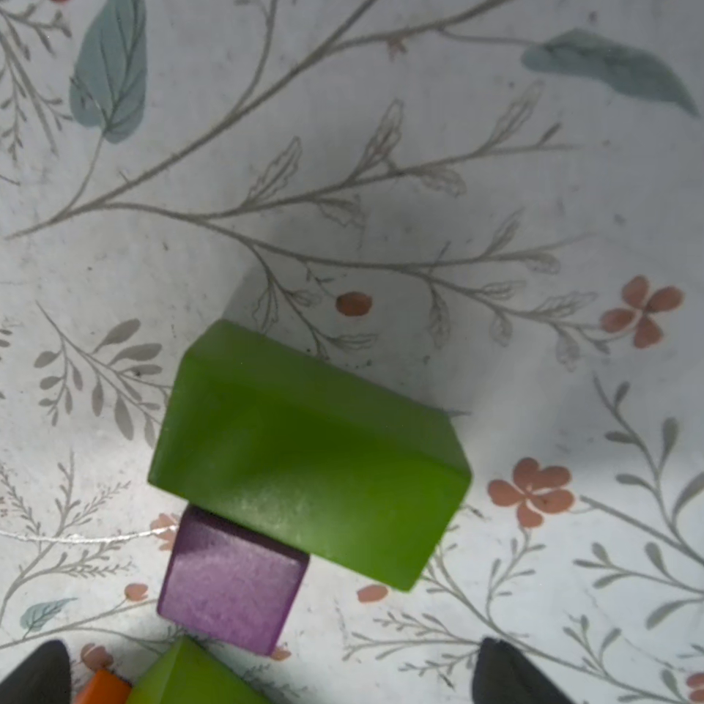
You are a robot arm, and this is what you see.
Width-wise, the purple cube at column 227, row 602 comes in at 29 mm.
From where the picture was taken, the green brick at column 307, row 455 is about 97 mm away.
